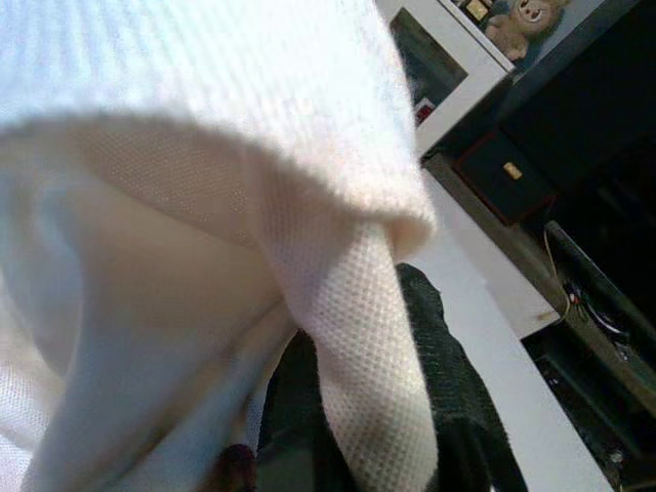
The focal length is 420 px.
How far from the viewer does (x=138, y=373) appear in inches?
3.08

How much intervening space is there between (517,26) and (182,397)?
4.532 ft

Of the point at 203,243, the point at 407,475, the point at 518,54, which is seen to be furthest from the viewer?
the point at 518,54

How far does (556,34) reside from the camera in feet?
3.91

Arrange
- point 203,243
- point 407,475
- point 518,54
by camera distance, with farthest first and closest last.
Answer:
point 518,54 → point 203,243 → point 407,475

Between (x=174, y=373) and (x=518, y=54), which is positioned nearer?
(x=174, y=373)

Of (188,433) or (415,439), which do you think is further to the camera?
(188,433)

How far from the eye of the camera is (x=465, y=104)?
3.420 ft

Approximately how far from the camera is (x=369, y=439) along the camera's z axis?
2.15 inches

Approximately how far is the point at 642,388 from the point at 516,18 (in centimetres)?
105.5

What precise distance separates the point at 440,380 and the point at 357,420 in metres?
0.01

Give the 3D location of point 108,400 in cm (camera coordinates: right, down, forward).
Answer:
(-4.2, 3.0, 7.8)

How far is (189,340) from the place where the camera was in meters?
0.08

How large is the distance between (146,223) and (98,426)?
1.60 inches

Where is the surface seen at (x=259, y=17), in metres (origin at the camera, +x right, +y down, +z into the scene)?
(-0.009, -0.030, 0.056)

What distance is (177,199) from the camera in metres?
0.07

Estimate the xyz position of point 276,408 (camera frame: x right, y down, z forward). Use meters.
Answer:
(-0.008, 0.026, 0.064)

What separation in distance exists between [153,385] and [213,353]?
0.50 inches

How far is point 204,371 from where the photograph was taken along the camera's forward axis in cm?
8.3

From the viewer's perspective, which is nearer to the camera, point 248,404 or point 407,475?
point 407,475

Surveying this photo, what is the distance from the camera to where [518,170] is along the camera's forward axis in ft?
3.56

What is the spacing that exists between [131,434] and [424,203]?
71 mm

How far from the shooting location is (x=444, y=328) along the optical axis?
0.233 feet
